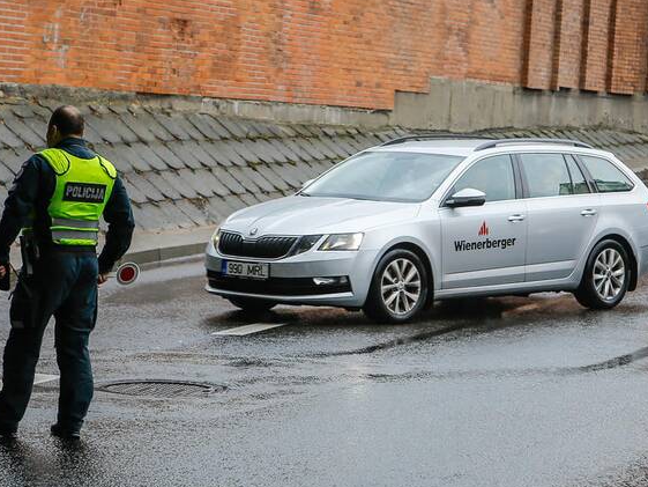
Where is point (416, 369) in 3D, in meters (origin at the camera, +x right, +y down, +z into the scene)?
(0.65, 0.88, 11.09)

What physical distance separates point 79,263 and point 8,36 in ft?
39.9

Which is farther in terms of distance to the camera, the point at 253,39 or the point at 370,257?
the point at 253,39

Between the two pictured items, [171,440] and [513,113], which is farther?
[513,113]

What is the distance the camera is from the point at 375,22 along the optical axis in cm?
2721

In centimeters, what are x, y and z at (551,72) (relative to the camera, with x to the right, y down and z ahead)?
(482, -362, 3361)

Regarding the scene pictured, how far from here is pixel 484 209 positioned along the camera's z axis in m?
14.2

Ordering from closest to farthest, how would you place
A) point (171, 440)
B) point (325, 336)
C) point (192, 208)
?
point (171, 440)
point (325, 336)
point (192, 208)

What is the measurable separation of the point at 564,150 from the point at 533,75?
1784 cm

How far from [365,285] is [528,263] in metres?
1.96

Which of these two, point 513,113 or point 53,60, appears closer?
point 53,60

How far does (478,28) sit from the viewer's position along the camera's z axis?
3070cm

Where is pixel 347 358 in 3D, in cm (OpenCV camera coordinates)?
(17, 84, 1159)

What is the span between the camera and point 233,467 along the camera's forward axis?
7809mm

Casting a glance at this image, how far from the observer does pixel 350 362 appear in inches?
447

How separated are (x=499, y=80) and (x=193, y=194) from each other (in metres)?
12.5

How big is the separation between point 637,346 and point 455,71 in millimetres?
17975

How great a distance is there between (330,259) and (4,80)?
8441 millimetres

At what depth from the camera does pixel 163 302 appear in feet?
48.5

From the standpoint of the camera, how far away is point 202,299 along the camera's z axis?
14983 millimetres

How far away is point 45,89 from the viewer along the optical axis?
20.7 metres

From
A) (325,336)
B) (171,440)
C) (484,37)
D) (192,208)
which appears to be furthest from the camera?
(484,37)

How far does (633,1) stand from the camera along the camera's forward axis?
37.2 m
